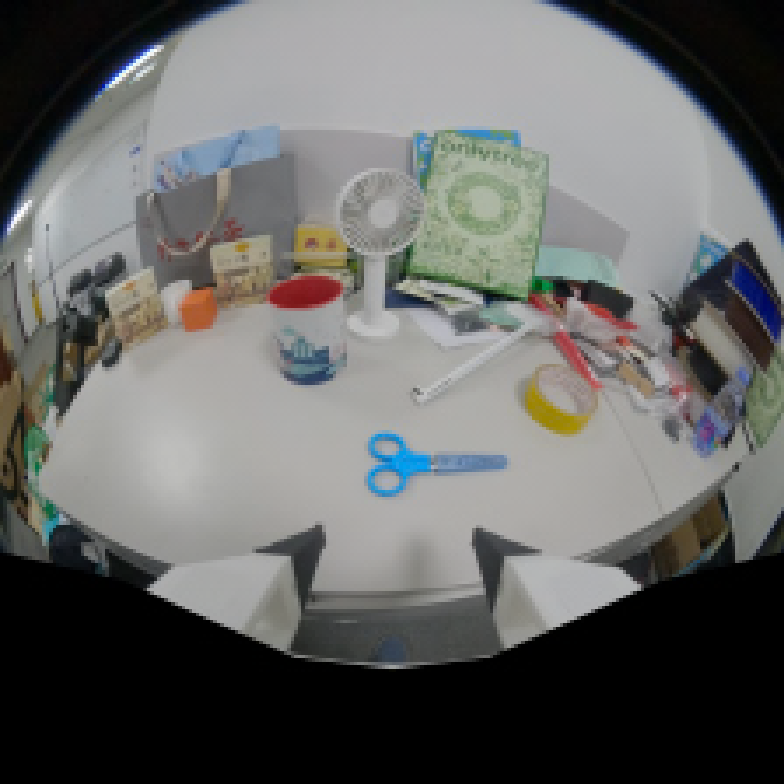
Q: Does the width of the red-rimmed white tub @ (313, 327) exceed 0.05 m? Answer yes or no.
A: Yes.
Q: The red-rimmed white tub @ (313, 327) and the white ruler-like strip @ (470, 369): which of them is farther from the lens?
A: The white ruler-like strip.
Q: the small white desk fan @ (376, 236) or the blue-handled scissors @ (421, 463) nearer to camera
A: The blue-handled scissors.
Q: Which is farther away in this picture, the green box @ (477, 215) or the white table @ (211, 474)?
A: The green box.
